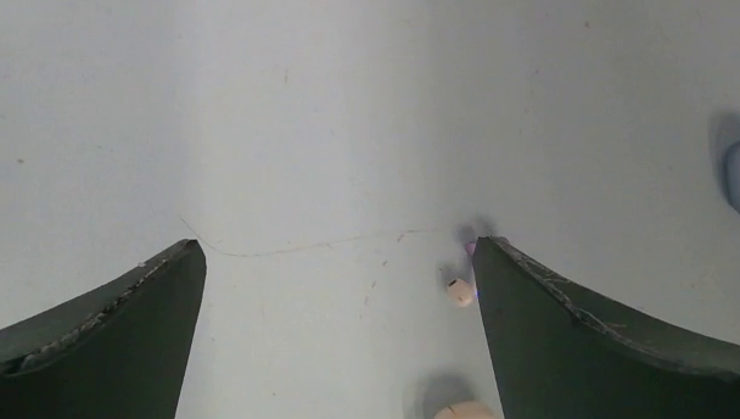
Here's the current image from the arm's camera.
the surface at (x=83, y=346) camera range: 8.0 centimeters.
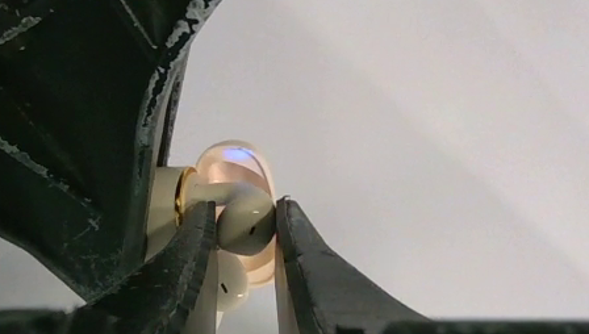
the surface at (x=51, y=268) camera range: 13.9 centimeters.
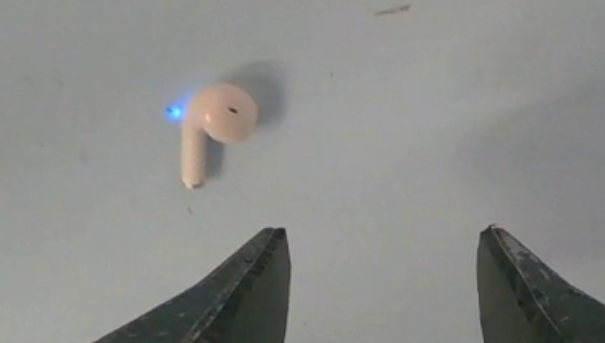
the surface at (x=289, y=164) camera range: 20.6 centimeters.
